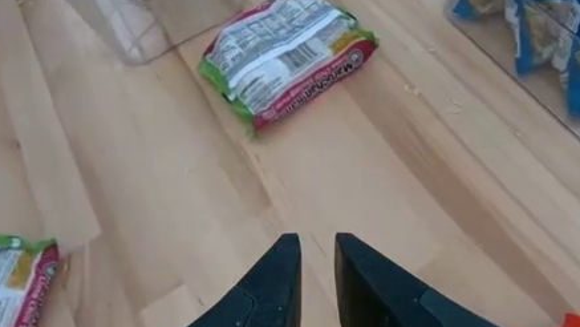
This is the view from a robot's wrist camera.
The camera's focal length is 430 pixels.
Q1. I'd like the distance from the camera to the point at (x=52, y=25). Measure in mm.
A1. Looks like 496 millimetres.

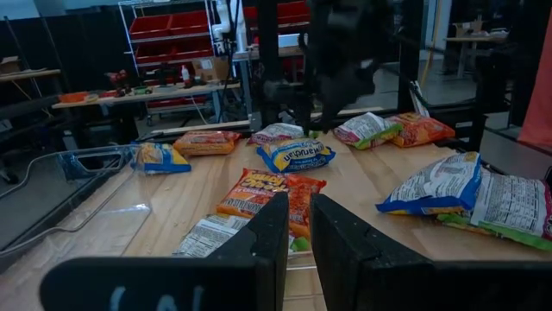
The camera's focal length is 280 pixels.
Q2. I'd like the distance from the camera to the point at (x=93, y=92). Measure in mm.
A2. Looks like 3361 millimetres.

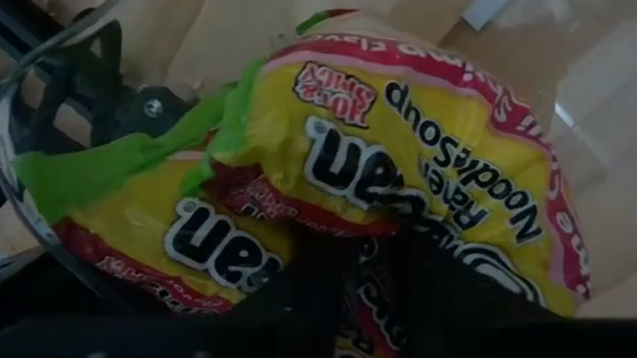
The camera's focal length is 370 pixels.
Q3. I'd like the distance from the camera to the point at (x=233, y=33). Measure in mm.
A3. Looks like 177 millimetres.

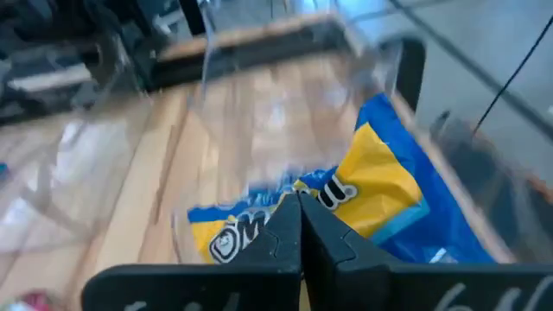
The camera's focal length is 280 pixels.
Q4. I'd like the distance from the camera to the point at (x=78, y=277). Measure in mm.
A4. Looks like 256 millimetres.

